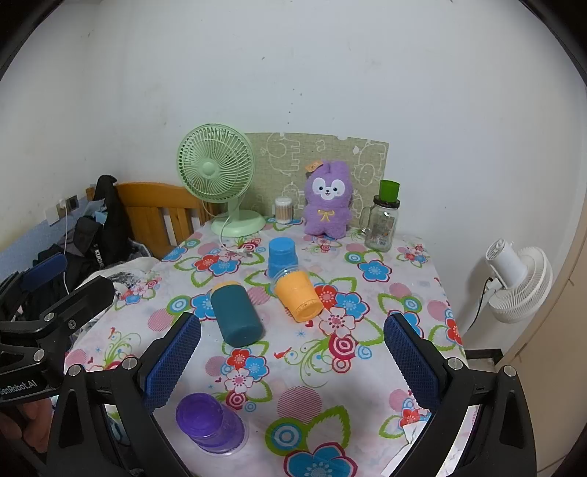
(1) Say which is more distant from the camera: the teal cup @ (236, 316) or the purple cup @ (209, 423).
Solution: teal cup
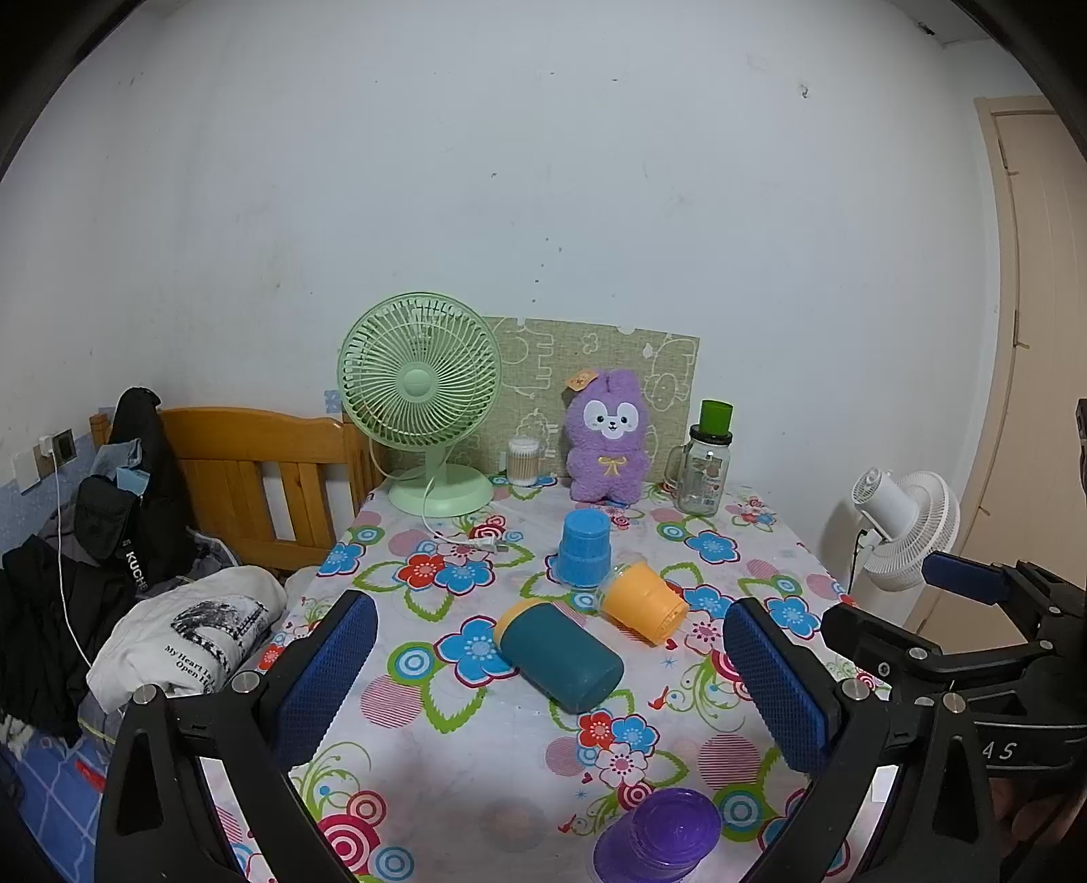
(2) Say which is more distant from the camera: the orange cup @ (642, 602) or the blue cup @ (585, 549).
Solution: blue cup
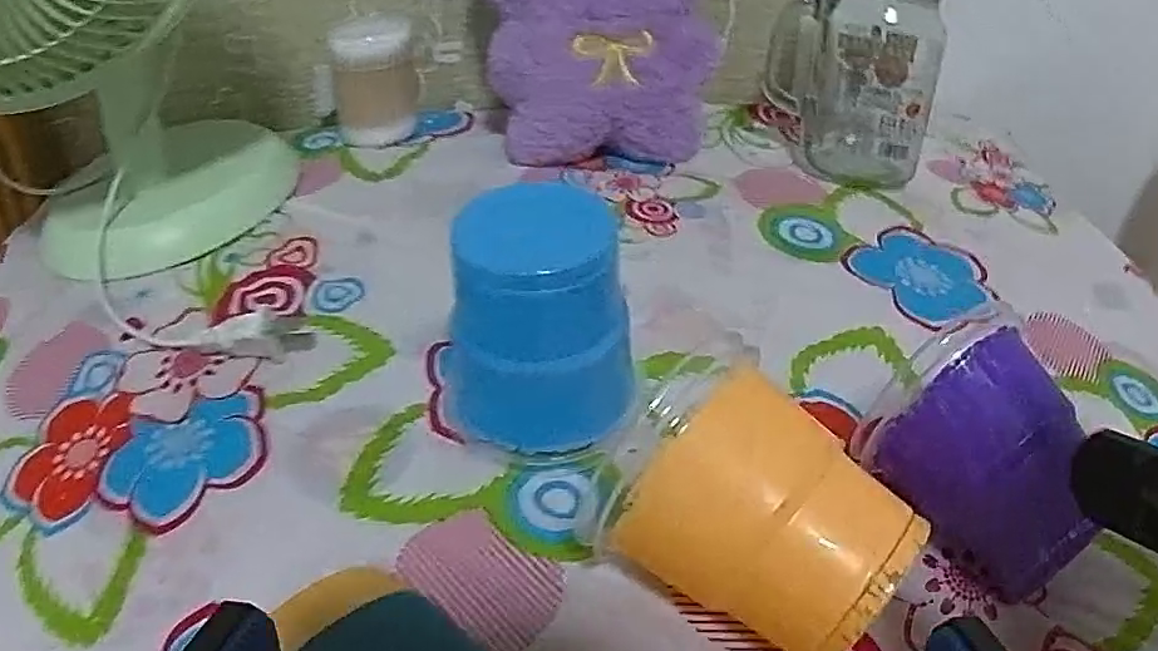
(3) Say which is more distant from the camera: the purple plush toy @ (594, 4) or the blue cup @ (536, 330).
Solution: purple plush toy
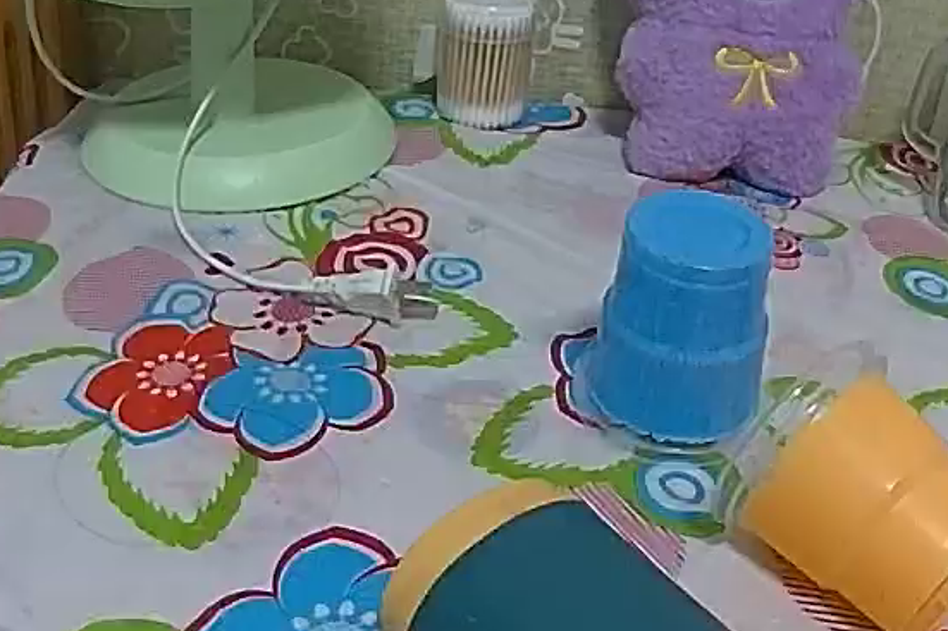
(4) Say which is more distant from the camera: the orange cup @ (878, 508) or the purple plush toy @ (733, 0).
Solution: purple plush toy
